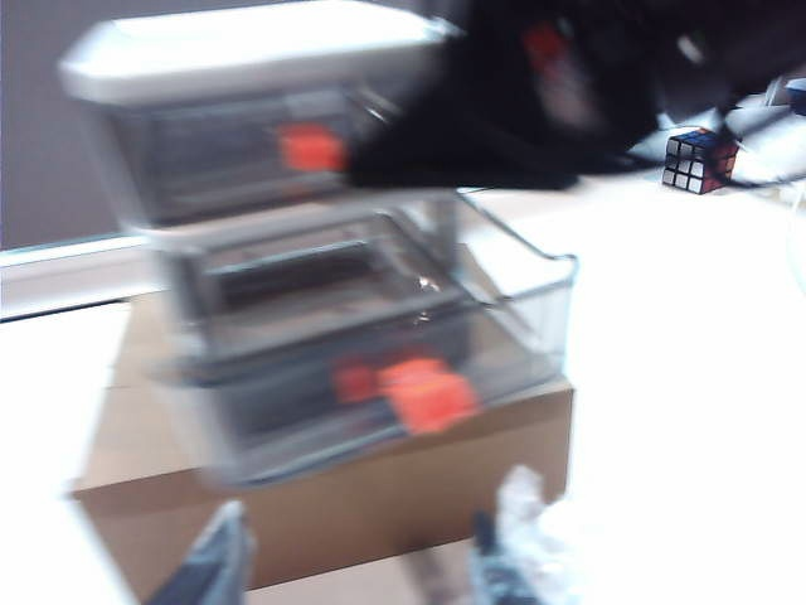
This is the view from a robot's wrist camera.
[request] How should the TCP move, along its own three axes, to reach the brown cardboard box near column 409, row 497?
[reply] 0.2 in right, then 5.8 in down, then 5.6 in forward
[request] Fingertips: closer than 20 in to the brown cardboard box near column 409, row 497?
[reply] yep
